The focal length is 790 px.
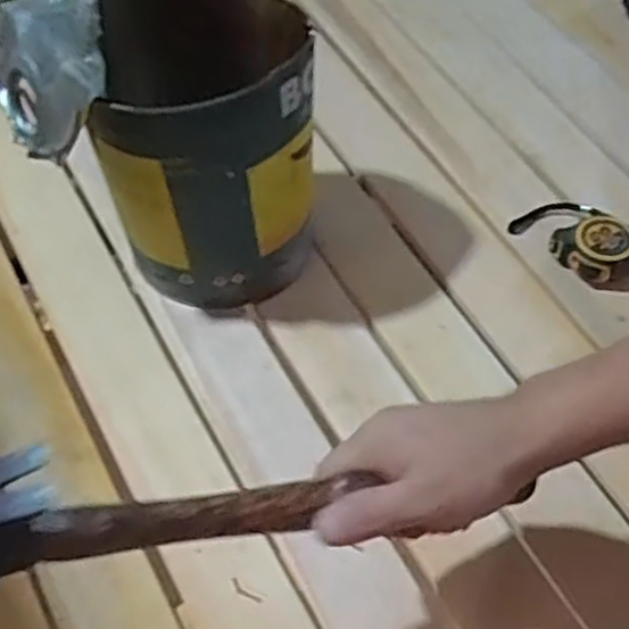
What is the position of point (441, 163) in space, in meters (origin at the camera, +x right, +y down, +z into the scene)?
(0.126, -0.144, 0.787)

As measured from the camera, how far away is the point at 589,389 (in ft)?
1.308

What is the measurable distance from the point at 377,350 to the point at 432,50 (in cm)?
38.3

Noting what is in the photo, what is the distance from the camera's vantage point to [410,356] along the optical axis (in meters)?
0.654

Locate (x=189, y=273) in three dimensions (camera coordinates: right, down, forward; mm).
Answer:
(-100, -30, 658)

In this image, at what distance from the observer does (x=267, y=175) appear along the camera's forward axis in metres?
0.601

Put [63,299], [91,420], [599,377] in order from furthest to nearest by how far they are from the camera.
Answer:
1. [63,299]
2. [91,420]
3. [599,377]

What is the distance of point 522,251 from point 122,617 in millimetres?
456

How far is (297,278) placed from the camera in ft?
2.271

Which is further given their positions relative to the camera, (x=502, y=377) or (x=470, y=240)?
(x=470, y=240)

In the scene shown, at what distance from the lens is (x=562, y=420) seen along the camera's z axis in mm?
402

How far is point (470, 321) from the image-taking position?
674mm

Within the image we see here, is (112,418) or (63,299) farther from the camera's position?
(63,299)

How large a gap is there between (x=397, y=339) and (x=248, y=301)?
0.428 feet

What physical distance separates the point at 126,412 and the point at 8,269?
187mm

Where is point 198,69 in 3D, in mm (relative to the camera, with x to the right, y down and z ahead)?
(-86, -181, 638)

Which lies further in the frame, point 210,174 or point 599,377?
point 210,174

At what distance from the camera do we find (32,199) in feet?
2.488

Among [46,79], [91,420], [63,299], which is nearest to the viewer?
[46,79]

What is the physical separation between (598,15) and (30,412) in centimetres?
74.0

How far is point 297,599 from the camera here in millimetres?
538

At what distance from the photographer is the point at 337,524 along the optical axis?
40.8 centimetres

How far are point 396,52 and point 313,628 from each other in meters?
0.611
